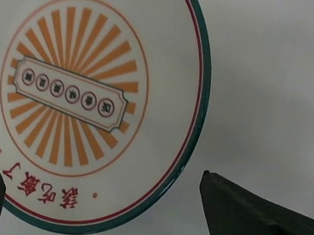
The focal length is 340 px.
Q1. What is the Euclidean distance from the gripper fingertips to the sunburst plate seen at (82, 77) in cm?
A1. 10.0

